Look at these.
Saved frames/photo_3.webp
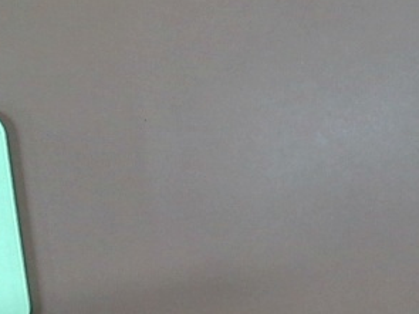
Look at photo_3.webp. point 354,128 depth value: 620 millimeters
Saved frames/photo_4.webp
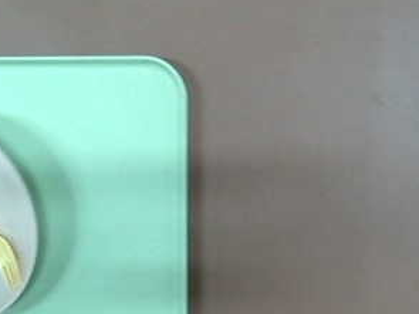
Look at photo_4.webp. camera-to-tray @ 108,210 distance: 493 millimeters
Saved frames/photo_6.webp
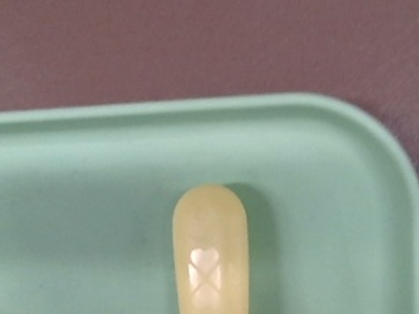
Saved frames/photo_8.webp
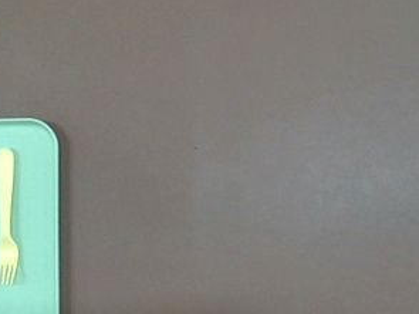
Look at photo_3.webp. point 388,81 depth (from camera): 620 millimeters
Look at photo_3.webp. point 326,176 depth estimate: 619 millimeters
